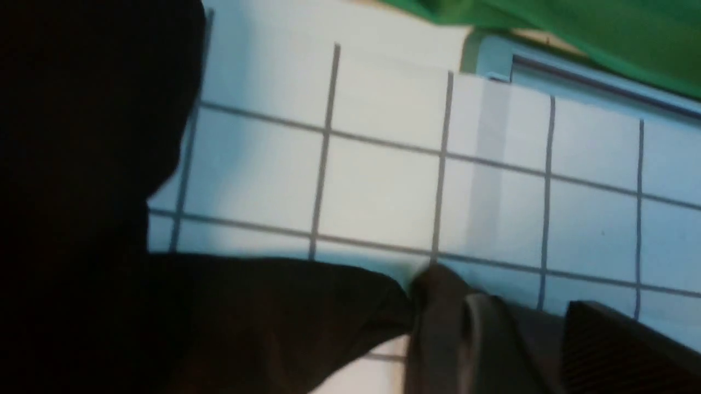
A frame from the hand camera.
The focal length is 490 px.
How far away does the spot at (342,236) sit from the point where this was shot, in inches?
about 7.1in
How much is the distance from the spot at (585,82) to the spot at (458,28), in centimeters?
about 6.2cm
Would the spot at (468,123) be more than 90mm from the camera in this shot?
yes
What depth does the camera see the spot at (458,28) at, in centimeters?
about 20.3cm
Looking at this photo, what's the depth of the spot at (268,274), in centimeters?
about 16.2cm
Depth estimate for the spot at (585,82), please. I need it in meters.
about 0.215m
